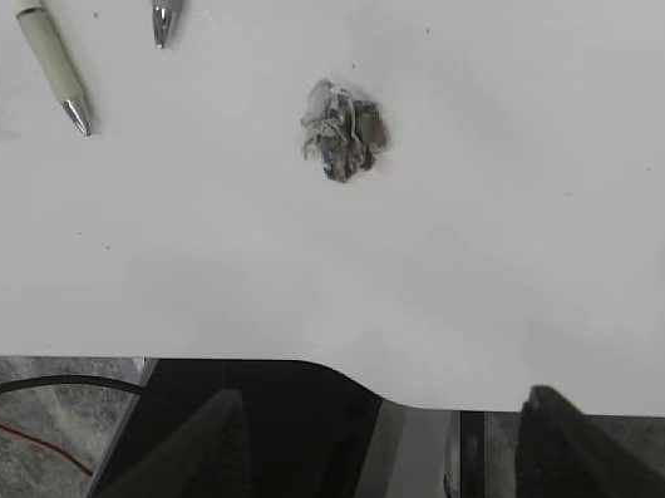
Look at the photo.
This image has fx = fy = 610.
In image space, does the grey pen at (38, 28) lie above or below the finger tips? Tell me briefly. The grey pen at (38, 28) appears above the finger tips in the image.
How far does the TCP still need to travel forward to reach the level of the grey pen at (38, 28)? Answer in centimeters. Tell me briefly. 19.0 centimetres or so.
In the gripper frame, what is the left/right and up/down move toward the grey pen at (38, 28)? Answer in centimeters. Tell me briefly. I'd say 14.2 centimetres left and 6.1 centimetres up.
